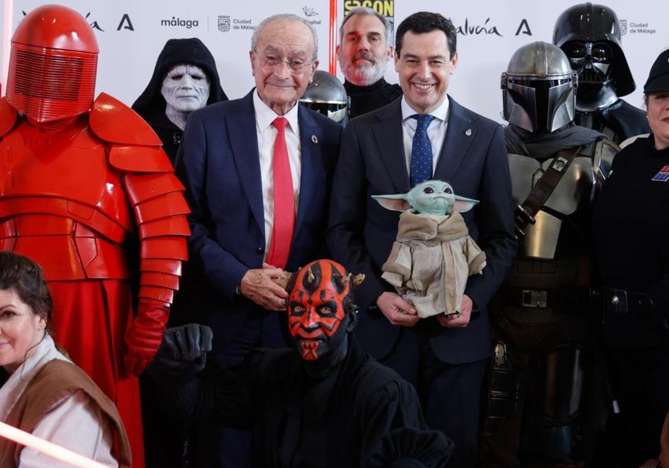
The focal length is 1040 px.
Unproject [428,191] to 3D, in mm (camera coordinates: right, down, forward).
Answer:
(278, -124, 3041)

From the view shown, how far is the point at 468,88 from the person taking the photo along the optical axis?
5.45 m

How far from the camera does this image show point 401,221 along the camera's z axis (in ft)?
10.1

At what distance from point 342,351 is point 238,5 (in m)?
3.21

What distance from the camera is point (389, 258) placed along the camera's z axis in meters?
3.09

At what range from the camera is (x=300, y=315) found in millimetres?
2487

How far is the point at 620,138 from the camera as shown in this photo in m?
4.37

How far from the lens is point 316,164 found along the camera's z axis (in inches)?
133

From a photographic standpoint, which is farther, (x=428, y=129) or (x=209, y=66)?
(x=209, y=66)

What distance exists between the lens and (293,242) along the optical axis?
130 inches

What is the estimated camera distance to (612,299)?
332cm

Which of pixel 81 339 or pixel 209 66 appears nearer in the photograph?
pixel 81 339

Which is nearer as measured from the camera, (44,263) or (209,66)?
(44,263)

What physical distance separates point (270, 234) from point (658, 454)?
1393mm

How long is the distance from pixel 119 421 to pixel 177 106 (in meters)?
1.80

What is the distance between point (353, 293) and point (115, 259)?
0.79 m

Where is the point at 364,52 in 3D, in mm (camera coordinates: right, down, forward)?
(137, -816, 4649)

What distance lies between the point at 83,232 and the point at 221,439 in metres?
0.77

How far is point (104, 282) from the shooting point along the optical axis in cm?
310

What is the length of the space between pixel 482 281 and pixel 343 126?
3.25 feet

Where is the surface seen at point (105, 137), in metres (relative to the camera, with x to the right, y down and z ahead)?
(-0.69, -0.29, 3.11)
